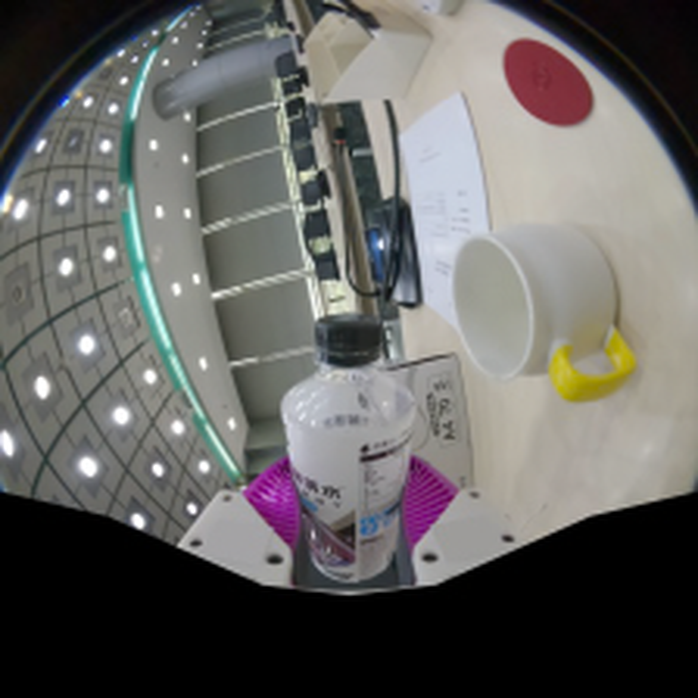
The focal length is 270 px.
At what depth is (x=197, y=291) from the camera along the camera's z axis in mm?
4107

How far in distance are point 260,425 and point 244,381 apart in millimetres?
938

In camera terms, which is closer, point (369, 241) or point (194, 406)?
point (369, 241)

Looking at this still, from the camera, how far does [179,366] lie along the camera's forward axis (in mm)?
3119

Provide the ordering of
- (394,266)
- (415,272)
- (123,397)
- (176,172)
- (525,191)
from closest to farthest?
1. (525,191)
2. (415,272)
3. (394,266)
4. (123,397)
5. (176,172)

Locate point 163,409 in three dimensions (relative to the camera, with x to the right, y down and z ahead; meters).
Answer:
(-2.181, 0.726, 2.558)

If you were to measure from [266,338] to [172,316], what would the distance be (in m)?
2.057

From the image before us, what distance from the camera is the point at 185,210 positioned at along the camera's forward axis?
12.157 ft

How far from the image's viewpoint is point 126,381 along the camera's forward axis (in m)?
1.986

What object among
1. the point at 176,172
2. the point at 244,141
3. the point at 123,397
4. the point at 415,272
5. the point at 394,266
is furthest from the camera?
the point at 244,141

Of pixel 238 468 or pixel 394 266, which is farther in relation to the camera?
pixel 238 468

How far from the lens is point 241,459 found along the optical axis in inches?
171.67

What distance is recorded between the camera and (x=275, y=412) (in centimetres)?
540.4

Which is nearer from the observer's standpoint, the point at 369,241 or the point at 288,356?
the point at 369,241

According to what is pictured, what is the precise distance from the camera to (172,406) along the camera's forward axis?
9.125 feet

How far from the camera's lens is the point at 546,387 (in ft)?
0.616

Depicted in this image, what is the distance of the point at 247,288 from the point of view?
4.802 metres

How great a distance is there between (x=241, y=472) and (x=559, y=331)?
5016mm

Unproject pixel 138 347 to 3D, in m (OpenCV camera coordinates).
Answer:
(-2.341, -0.001, 2.318)

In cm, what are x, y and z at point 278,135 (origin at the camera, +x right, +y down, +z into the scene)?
(-143.7, -424.3, 403.9)

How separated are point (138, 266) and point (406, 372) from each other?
3615 millimetres

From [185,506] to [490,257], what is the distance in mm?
3480

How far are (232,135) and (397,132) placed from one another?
5965mm
